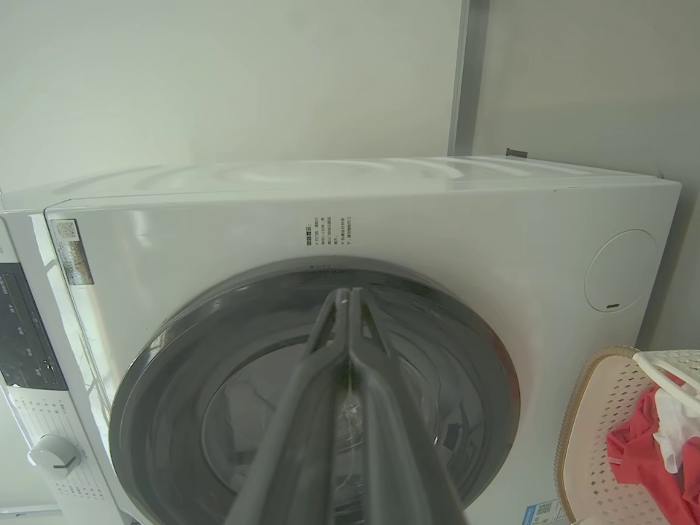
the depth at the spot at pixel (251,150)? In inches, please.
It's about 36.2 in away.

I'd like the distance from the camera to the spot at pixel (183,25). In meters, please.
The camera is 0.814 m from the spot at pixel (183,25).

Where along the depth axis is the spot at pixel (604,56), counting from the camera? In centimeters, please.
The camera is 53.9 cm from the spot at pixel (604,56).

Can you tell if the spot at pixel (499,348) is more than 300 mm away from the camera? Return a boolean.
True

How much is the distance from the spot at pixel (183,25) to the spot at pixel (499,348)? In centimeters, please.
The distance is about 90.4 cm.

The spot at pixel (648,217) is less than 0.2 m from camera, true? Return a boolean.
False

